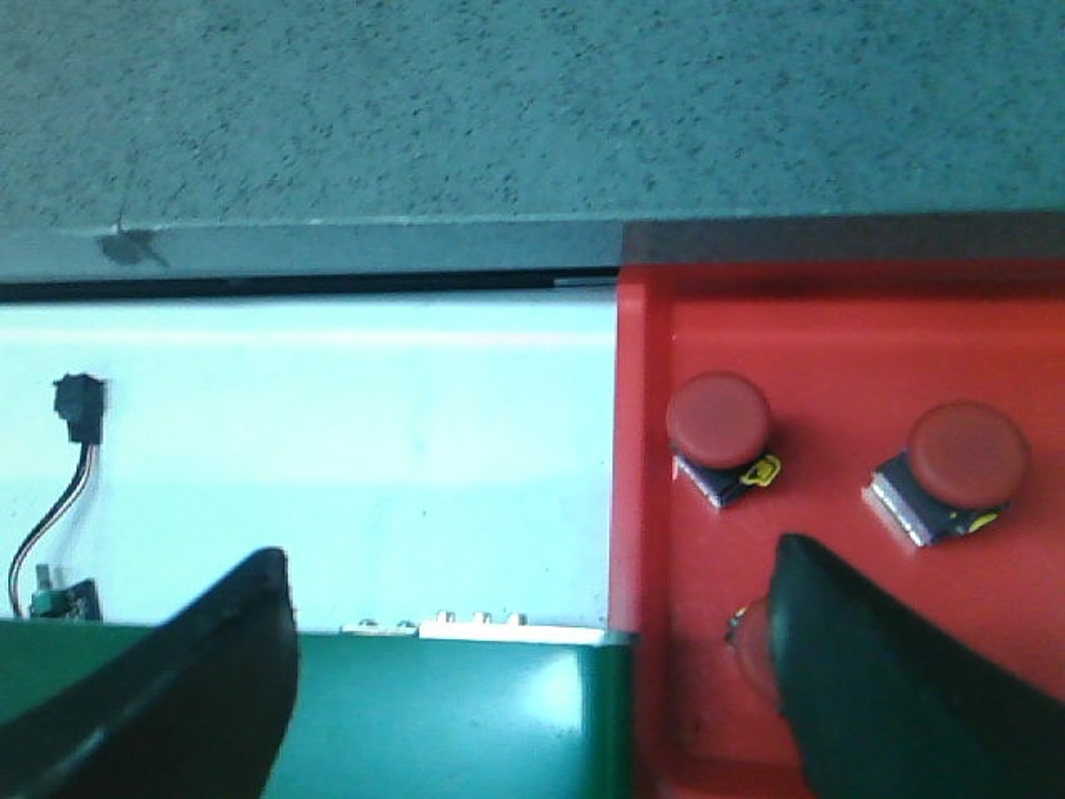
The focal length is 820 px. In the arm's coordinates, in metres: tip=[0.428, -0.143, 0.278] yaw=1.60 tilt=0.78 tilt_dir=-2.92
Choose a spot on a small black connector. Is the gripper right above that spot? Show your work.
Small black connector: pixel (79, 392)
Where the gripper would land: (658, 688)
Error right in the image ≈ -0.295 m
Error up in the image ≈ 0.155 m
Image right, in the arm's axes = (cos(yaw), sin(yaw)) = (cos(1.60), sin(1.60)) = (-0.029, 1.000)
Image up, in the arm's axes = (-sin(yaw), cos(yaw)) = (-1.000, -0.029)
Move = error right × image right + error up × image up = -0.295 × (-0.029, 1.000) + 0.155 × (-1.000, -0.029) = (-0.146, -0.299) m
Goal = tip + move = (0.428, -0.143) + (-0.146, -0.299) = (0.282, -0.442) m
Distance to move = √((-0.146)² + (-0.299)²) = 0.333 m
Lined up (within 0.02 m)? 0.333 ≥ 0.02, so no
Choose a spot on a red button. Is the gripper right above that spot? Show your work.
Red button: pixel (967, 448)
Where the gripper would land: (658, 688)
Error right in the image ≈ 0.114 m
Error up in the image ≈ 0.072 m
Image right, in the arm's axes = (cos(yaw), sin(yaw)) = (cos(1.60), sin(1.60)) = (-0.029, 1.000)
Image up, in the arm's axes = (-sin(yaw), cos(yaw)) = (-1.000, -0.029)
Move = error right × image right + error up × image up = 0.114 × (-0.029, 1.000) + 0.072 × (-1.000, -0.029) = (-0.075, 0.112) m
Goal = tip + move = (0.428, -0.143) + (-0.075, 0.112) = (0.353, -0.031) m
Distance to move = √((-0.075)² + 0.112²) = 0.135 m
Lined up (within 0.02 m)? 0.135 ≥ 0.02, so no
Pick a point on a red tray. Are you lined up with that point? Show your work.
Red tray: pixel (852, 348)
Where the gripper would land: (658, 688)
Error right in the image ≈ 0.098 m
Error up in the image ≈ 0.144 m
Image right, in the arm's axes = (cos(yaw), sin(yaw)) = (cos(1.60), sin(1.60)) = (-0.029, 1.000)
Image up, in the arm's axes = (-sin(yaw), cos(yaw)) = (-1.000, -0.029)
Move = error right × image right + error up × image up = 0.098 × (-0.029, 1.000) + 0.144 × (-1.000, -0.029) = (-0.147, 0.094) m
Goal = tip + move = (0.428, -0.143) + (-0.147, 0.094) = (0.281, -0.049) m
Distance to move = √((-0.147)² + 0.094²) = 0.174 m
Lined up (within 0.02 m)? 0.174 ≥ 0.02, so no
